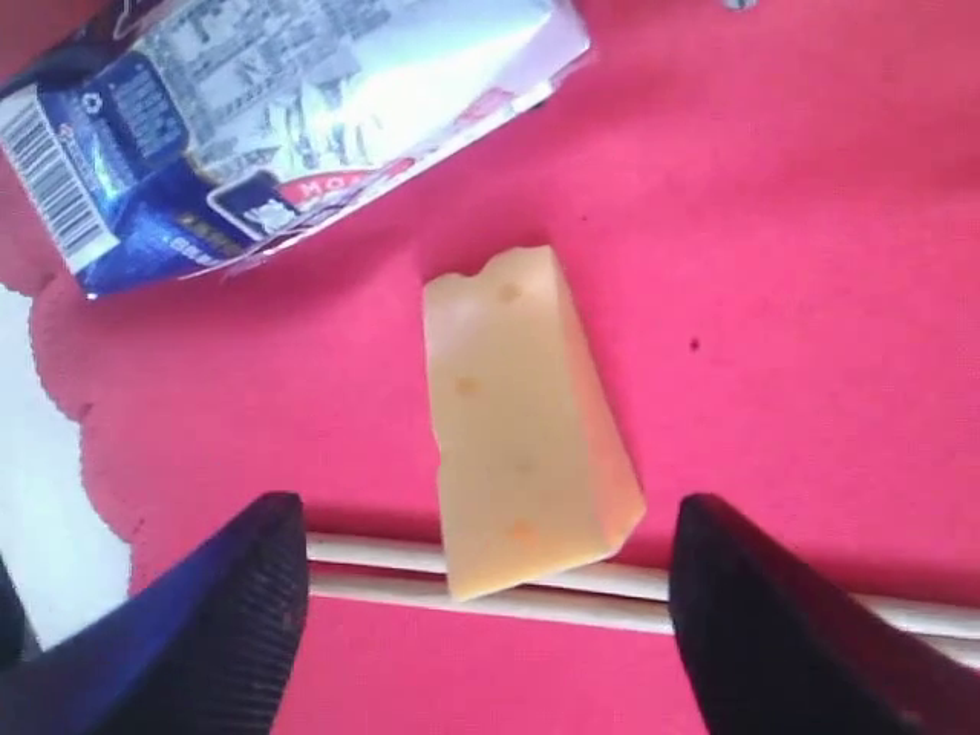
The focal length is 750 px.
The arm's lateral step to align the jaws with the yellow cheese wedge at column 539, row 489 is 0.9 centimetres right.
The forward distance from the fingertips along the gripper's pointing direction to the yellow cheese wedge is 2.7 centimetres.
